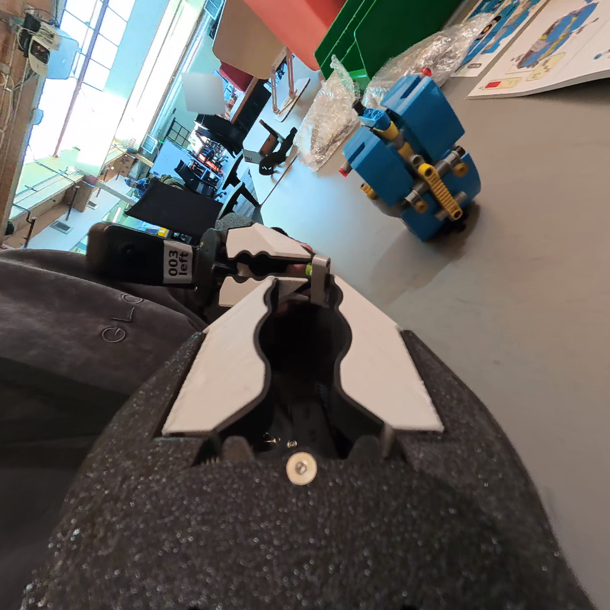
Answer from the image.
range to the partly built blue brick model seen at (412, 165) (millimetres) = 177
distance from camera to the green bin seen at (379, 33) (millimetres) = 368
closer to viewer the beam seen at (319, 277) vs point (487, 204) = beam seen at (319, 277)
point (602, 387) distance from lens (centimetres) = 13
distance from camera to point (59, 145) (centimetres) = 468
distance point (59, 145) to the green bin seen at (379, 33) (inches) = 267
